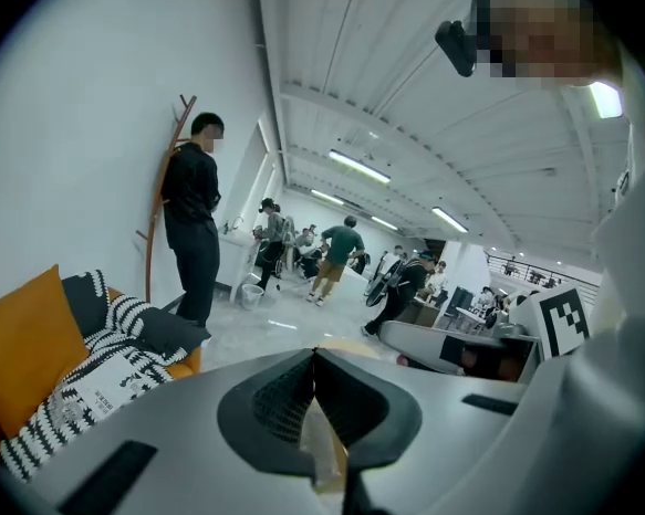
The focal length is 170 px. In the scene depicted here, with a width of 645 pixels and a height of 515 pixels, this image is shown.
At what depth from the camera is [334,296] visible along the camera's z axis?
3.524 metres

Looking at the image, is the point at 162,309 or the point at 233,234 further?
the point at 233,234

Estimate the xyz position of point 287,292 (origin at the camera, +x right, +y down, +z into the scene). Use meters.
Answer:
(-0.656, 0.647, 3.019)

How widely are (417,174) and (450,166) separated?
0.672 meters

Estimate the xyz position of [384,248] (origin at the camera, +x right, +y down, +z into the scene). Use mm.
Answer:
(1940, -303, 5100)

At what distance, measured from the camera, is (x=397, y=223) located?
4.948 meters

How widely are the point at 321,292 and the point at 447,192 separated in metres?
3.144

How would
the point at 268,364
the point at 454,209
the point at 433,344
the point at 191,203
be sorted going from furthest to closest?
1. the point at 454,209
2. the point at 191,203
3. the point at 433,344
4. the point at 268,364

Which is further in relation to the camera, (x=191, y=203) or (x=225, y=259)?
(x=225, y=259)

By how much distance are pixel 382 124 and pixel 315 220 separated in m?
3.516

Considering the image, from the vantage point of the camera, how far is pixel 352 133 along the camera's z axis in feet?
7.938

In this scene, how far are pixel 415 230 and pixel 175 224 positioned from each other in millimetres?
5572

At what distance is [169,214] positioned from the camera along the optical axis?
31.06 inches

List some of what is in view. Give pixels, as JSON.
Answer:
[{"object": "book", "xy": [86, 388]}]

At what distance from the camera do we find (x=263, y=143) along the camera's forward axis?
9.295ft

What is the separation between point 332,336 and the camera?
2112mm

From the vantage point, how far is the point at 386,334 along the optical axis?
0.132 metres

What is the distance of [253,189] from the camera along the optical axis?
334.4cm
